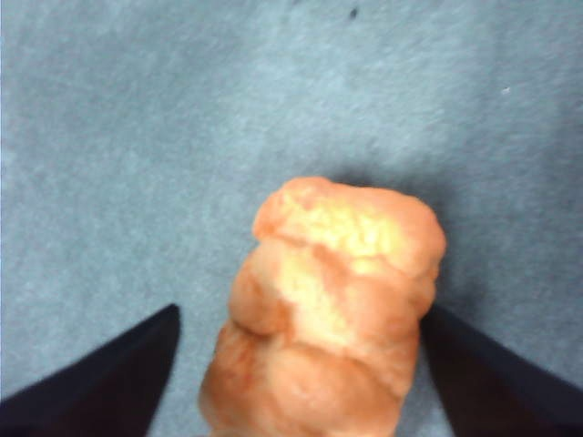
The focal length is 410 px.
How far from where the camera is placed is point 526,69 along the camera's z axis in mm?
145

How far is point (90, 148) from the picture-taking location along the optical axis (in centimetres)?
17.2

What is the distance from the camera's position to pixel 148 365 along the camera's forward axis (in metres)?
0.10

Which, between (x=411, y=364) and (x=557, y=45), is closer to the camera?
(x=411, y=364)

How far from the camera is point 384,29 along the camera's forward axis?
15.7 cm

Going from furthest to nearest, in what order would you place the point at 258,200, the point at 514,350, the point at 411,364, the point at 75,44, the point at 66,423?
the point at 75,44, the point at 258,200, the point at 514,350, the point at 411,364, the point at 66,423

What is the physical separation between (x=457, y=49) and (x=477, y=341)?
107 millimetres

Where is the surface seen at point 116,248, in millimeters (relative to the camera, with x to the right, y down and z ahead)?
(-72, 13, 162)

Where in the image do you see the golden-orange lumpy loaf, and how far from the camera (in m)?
(326,309), 0.100 m

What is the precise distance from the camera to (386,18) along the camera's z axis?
15.8cm

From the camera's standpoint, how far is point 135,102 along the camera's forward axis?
172 millimetres

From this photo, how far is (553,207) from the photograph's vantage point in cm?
13.6

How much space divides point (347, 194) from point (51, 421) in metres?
0.08

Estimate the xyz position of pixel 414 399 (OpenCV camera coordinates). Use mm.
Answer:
(38, 60, 135)

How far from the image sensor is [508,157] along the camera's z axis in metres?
0.14

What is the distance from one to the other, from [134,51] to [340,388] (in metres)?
0.16

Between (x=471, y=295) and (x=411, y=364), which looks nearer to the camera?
(x=411, y=364)

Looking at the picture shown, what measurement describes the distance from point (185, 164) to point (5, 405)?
4.19 inches
